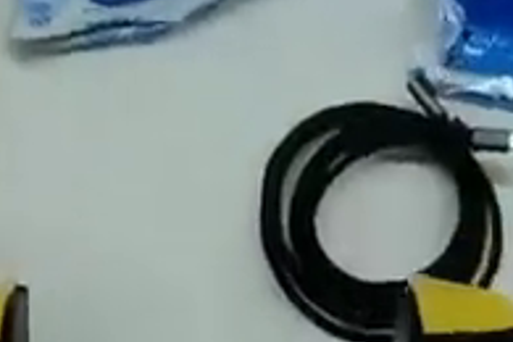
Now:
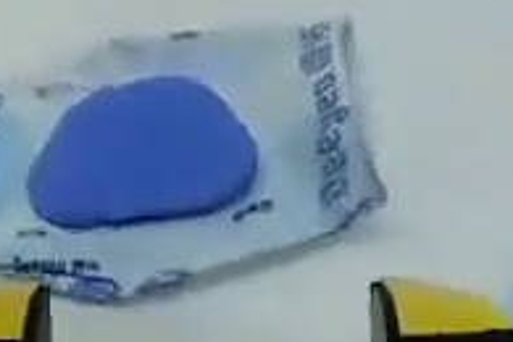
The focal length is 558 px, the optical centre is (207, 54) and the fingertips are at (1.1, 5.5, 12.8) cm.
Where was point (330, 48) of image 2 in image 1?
out of view
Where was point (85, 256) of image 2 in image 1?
[139, 15]
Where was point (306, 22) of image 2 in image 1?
out of view
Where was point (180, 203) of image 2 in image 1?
out of view
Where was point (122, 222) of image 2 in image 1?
out of view
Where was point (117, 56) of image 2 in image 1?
out of view
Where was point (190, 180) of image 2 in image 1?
out of view
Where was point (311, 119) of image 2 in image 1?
out of view
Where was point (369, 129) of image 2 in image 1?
out of view
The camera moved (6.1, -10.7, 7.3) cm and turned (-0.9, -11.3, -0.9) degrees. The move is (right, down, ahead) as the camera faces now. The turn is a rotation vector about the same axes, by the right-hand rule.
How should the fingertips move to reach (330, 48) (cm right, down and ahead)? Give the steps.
In image 1: out of view, so can't triangulate
Estimated depth: about 28.8 cm
Right of the camera: about 6.5 cm
Down from the camera: about -0.3 cm
From the fingertips = (right, down, depth) - fingertips = (6.5, -0.3, 28.8) - (1.1, 5.5, 12.8) = (5.4, -5.8, 16.0) cm
Between the fingers? no
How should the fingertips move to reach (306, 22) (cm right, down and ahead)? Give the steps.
In image 1: out of view, so can't triangulate
Estimated depth: about 30.7 cm
Right of the camera = (x - centre x) * depth / focal length = (306 - 207) * 30.7 / 558 = 5.4 cm
Down from the camera = (y - centre y) * depth / focal length = (22 - 54) * 30.7 / 558 = -1.8 cm
From the fingertips = (right, down, depth) - fingertips = (5.4, -1.8, 30.7) - (1.1, 5.5, 12.8) = (4.3, -7.3, 17.9) cm
Between the fingers? no
